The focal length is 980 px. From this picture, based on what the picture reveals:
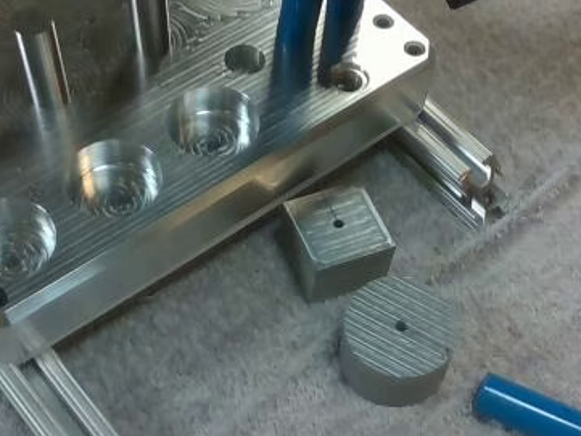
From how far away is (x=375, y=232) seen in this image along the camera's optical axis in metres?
0.419

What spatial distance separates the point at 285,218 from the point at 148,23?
0.329 ft

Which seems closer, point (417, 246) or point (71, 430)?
point (71, 430)

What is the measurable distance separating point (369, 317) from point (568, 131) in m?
0.169

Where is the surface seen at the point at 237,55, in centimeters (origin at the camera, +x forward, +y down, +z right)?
(44.2, -7.1, -2.3)

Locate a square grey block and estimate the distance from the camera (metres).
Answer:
(335,240), 0.418 metres

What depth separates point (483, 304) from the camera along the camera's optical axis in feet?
1.430

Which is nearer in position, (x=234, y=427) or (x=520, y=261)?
(x=234, y=427)

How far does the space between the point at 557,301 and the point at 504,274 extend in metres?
0.026

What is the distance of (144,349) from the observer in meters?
0.412

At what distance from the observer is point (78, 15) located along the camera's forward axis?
0.448 meters

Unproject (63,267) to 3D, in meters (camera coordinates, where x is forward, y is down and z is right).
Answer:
(0.370, 0.019, -0.085)

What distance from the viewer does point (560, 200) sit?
47.2 centimetres

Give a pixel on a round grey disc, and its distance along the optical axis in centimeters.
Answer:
[396, 338], 39.2 centimeters

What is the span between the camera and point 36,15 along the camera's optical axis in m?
0.393

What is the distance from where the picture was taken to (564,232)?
46.1cm

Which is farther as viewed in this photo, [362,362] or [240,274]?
[240,274]

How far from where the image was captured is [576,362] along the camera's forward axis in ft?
1.381

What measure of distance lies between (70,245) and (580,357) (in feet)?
0.725
